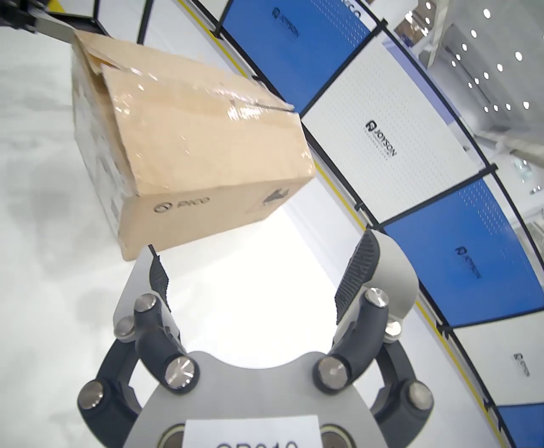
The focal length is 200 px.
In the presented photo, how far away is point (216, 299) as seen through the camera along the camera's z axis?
1.108 ft

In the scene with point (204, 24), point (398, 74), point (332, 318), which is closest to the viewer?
point (332, 318)

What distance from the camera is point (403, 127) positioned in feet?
5.896

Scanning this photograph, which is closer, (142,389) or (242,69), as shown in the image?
(142,389)

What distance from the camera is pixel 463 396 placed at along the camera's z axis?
1987mm

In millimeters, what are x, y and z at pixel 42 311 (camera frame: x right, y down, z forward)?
(-255, 99, 214)

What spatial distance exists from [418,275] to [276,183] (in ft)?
8.738

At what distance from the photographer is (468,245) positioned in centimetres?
188.6

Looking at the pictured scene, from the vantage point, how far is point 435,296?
2.247 m

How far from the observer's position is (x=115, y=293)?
0.876ft

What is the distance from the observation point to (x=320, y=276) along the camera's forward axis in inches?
20.30

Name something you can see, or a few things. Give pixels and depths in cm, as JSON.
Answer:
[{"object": "box", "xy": [188, 144], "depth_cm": 23.7}]

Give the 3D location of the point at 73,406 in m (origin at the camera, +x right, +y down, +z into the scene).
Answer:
(-0.204, 0.192, 0.193)

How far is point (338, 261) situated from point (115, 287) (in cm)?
165.6

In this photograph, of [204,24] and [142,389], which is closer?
[142,389]

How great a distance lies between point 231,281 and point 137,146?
0.257 meters

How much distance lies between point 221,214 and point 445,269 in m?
2.683

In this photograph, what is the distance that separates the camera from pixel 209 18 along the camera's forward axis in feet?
7.158
